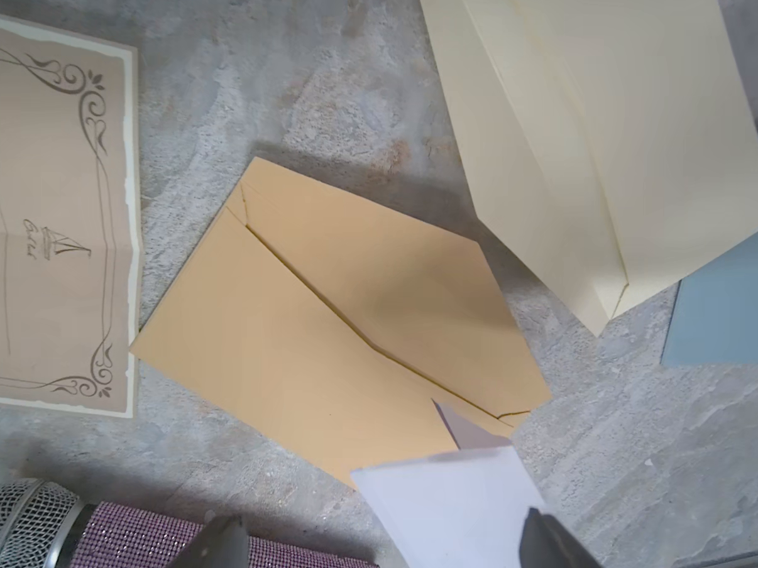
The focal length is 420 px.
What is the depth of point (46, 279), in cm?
21.4
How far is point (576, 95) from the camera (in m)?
0.22
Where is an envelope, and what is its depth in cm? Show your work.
Pixel: (329, 320)
Endpoints: (202, 238), (514, 426)
Apparent size = sqrt((514 - 202)^2 + (426 - 238)^2) = 364 px
True size ≈ 21.6 cm
Depth = focal length * true size / apparent size = 420 * 21.6 / 364 = 24.9 cm
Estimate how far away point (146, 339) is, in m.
0.23
